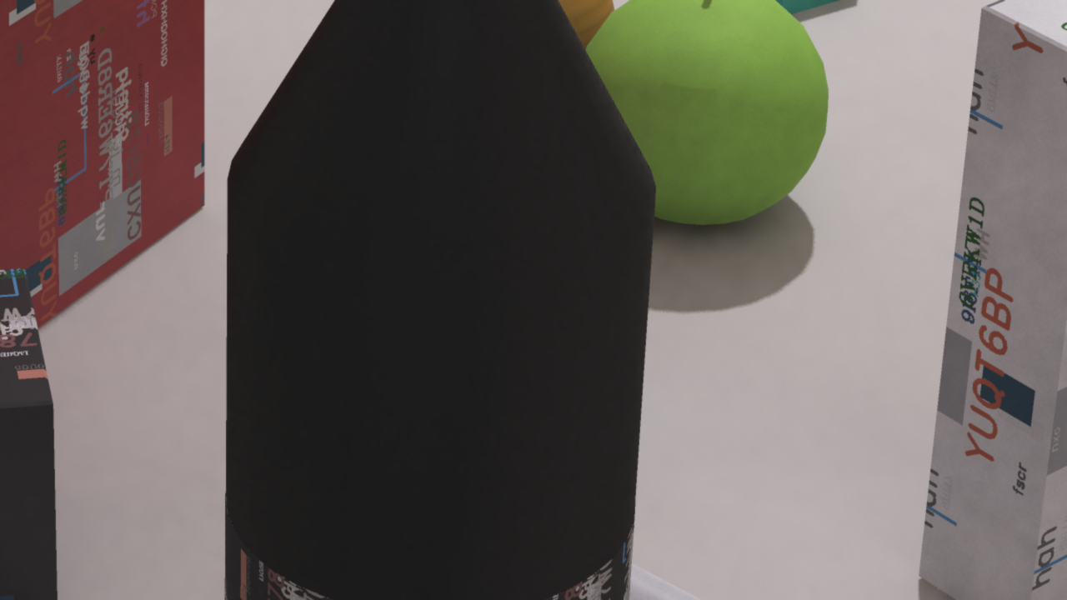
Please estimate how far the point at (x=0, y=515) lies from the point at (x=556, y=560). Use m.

My estimate is 0.27 m.

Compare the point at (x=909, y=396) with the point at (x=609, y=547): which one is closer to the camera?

The point at (x=609, y=547), by the look of it.

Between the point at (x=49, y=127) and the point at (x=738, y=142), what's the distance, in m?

0.21 m

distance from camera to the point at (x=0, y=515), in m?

The point at (x=0, y=515) sits about 1.09 m away.

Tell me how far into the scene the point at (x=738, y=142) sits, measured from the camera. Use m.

The depth is 1.26 m.

